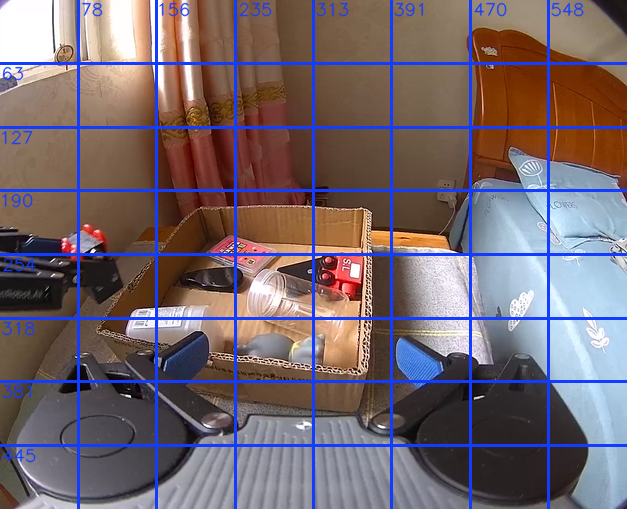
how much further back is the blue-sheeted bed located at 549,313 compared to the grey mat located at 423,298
My estimate is 11.9 cm.
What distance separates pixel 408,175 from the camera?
The camera is 116.6 cm from pixel 408,175.
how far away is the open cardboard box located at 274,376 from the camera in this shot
20.7 cm.
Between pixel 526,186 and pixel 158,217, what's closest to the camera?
I'd say pixel 158,217.
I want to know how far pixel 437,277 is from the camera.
Approximately 37.1 cm.
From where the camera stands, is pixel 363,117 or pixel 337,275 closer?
Pixel 337,275, it seems.
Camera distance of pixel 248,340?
It's 29.1 cm away.
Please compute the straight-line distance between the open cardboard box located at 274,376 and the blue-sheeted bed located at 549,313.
Roughly 61.1 cm.
